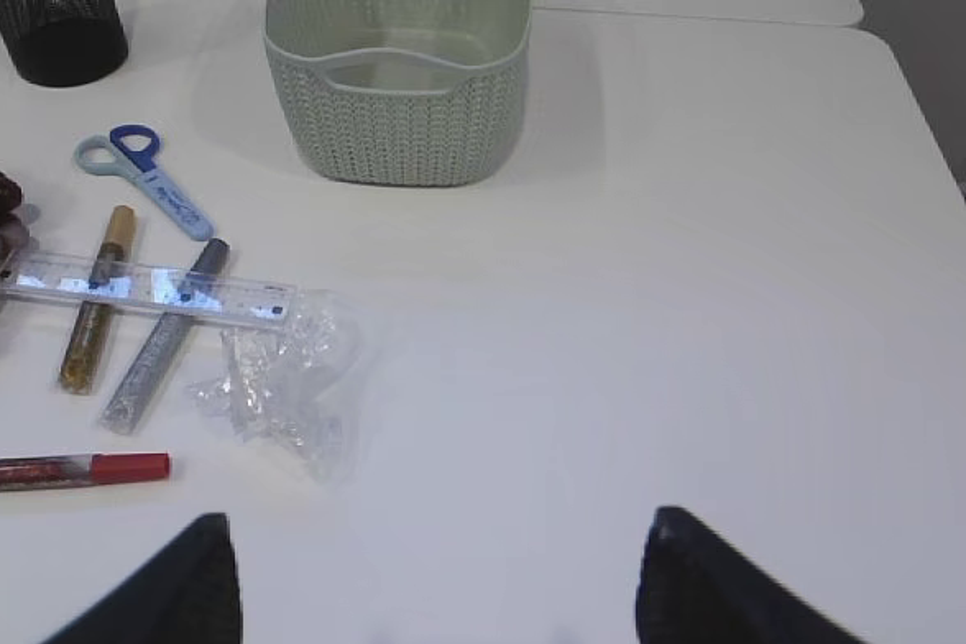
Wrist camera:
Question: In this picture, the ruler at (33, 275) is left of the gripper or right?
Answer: left

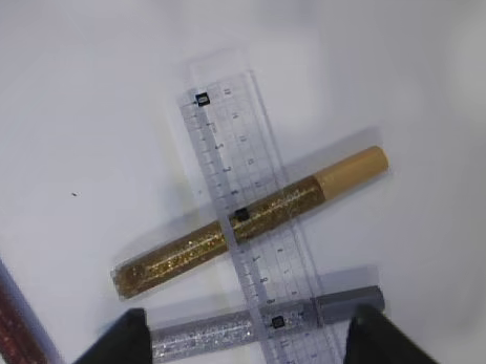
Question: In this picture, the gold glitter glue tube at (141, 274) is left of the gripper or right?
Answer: left

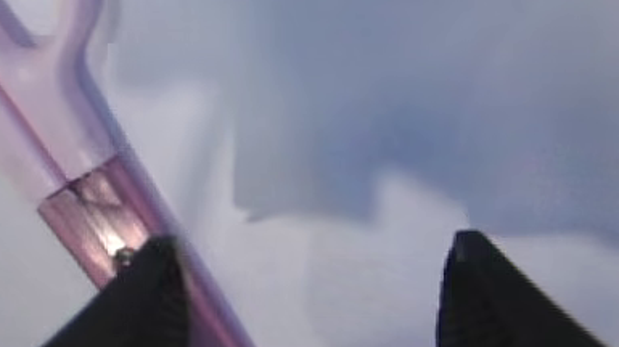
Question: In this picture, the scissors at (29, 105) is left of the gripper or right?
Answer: left

